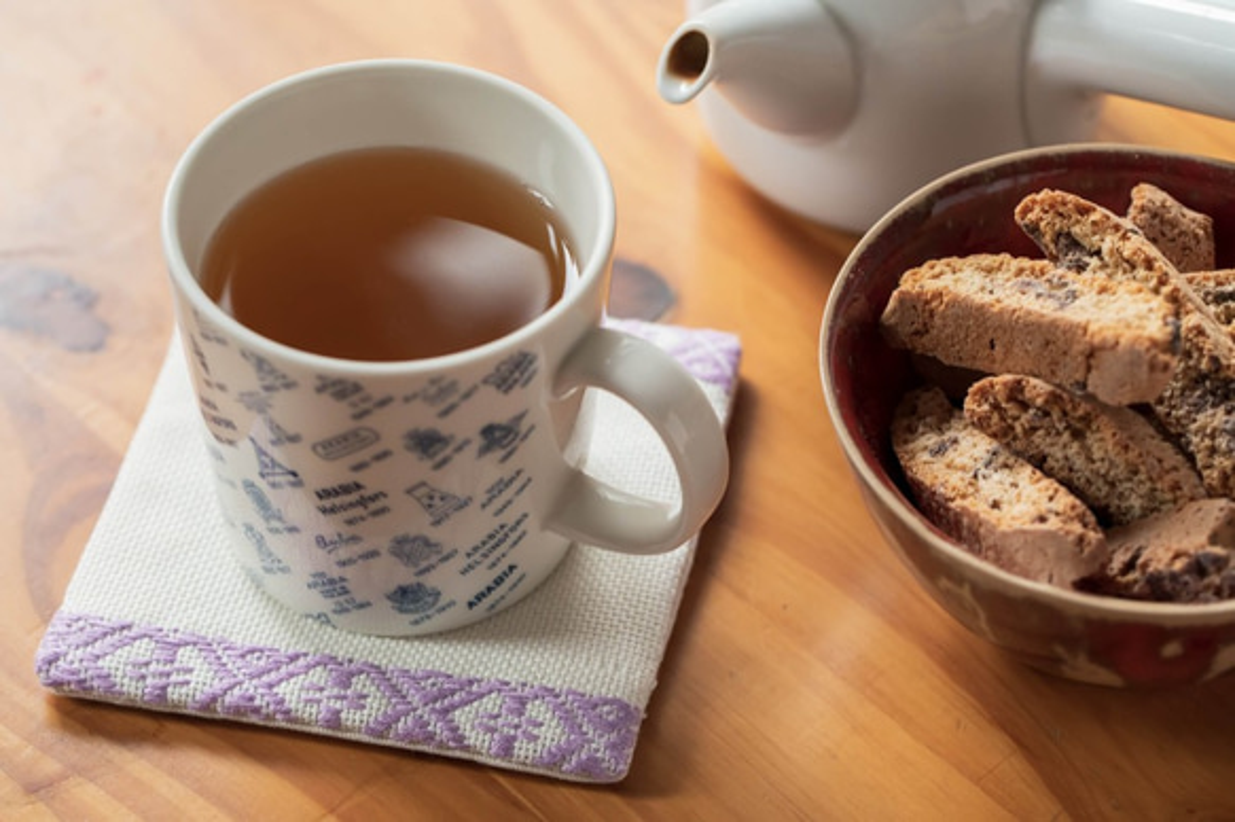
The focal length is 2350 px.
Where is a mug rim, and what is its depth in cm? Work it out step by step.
Position in the image: (386, 367)
Endpoints: (162, 236), (615, 206)
Size in pixels = √((615 − 162)² + (236 − 206)²) = 454 px
True size ≈ 8.6 cm
Depth = focal length × true size ÷ size in pixels = 2350 × 8.6 ÷ 454 = 44.5 cm
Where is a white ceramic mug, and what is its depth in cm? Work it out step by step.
Position in the image: (443, 424)
Endpoints: (308, 73), (507, 606)
Size in pixels = √((507 − 308)² + (606 − 73)²) = 569 px
True size ≈ 11.0 cm
Depth = focal length × true size ÷ size in pixels = 2350 × 11.0 ÷ 569 = 45.4 cm
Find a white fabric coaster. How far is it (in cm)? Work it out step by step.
Position in the image: (367, 683)
Endpoints: (49, 626), (672, 613)
Size in pixels = √((672 − 49)² + (626 − 613)²) = 623 px
True size ≈ 12.6 cm
Depth = focal length × true size ÷ size in pixels = 2350 × 12.6 ÷ 623 = 47.5 cm
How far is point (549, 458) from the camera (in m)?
0.463
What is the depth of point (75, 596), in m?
0.482
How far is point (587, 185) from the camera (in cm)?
46.6
